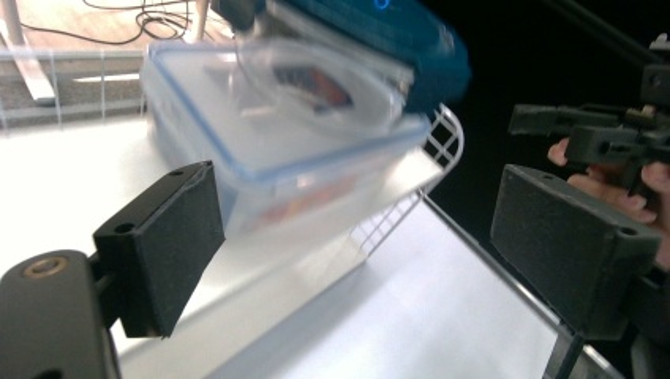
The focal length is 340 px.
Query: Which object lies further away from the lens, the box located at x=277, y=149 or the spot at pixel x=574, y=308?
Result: The box located at x=277, y=149
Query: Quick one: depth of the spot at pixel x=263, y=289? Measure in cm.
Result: About 40.4 cm
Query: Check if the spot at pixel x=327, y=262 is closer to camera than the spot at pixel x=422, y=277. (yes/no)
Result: Yes
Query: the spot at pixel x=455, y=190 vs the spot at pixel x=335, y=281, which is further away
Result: The spot at pixel x=455, y=190
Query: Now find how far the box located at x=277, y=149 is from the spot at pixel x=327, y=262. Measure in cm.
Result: About 30.1 cm
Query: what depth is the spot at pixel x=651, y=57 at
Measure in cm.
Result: About 80.3 cm
